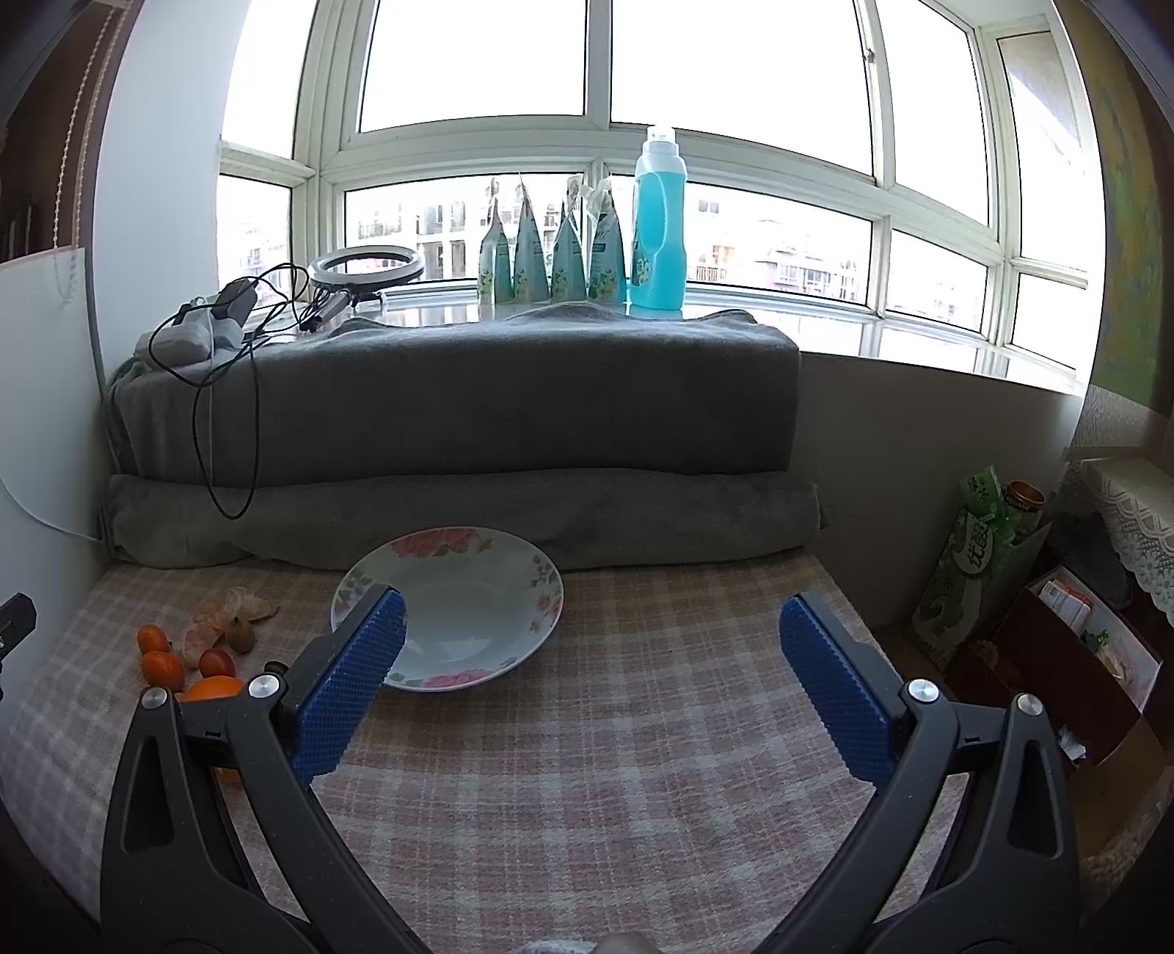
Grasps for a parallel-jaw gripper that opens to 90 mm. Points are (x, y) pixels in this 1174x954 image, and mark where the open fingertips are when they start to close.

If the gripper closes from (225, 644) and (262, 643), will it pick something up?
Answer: Yes

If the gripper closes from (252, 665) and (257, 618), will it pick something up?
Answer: No

